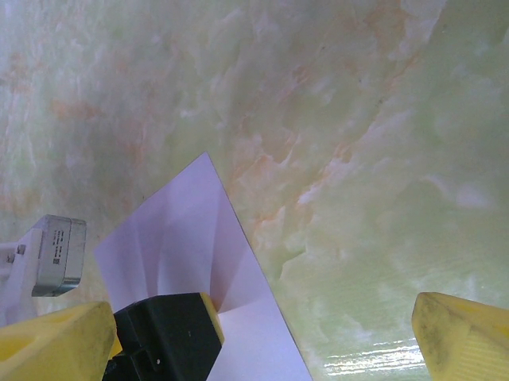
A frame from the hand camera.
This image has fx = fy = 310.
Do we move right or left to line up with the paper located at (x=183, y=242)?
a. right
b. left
b
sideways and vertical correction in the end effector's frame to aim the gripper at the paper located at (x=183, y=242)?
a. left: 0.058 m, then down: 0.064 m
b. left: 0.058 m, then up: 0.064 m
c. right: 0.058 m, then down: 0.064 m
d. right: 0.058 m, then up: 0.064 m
a
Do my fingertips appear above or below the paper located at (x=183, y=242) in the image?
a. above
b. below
b
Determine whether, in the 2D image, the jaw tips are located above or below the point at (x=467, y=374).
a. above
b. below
a
